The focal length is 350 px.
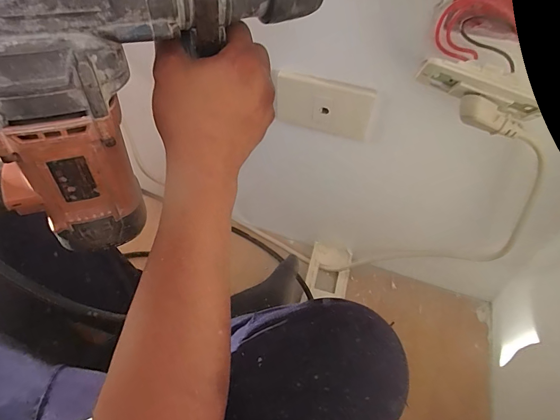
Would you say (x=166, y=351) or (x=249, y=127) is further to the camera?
(x=249, y=127)

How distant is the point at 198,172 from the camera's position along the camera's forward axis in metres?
0.254

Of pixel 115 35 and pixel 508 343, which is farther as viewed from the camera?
pixel 508 343

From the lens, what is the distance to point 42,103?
227 mm

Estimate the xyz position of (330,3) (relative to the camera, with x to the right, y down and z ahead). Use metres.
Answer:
(0.053, -0.214, 0.366)

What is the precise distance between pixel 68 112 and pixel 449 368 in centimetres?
60.3

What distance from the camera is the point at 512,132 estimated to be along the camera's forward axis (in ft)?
1.022

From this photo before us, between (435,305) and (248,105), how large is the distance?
0.502 m

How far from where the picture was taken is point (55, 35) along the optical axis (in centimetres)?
21.7

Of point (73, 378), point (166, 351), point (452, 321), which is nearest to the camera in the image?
point (166, 351)

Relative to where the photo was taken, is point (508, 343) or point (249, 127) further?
point (508, 343)

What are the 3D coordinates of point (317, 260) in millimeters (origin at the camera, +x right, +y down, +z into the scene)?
(69, 92, 648)

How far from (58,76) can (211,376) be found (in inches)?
8.78

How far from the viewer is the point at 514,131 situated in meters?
0.311

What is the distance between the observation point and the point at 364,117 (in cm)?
43.0

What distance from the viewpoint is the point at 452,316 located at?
584mm

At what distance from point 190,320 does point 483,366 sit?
506mm

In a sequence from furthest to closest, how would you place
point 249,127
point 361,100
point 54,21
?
point 361,100 > point 249,127 > point 54,21

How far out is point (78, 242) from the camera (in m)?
0.309

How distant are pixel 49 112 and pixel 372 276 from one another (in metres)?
0.556

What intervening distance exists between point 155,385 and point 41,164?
0.177 metres

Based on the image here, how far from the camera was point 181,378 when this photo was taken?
23.7 cm

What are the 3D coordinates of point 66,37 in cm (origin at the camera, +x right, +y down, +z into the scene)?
(-13.4, -10.8, 22.1)
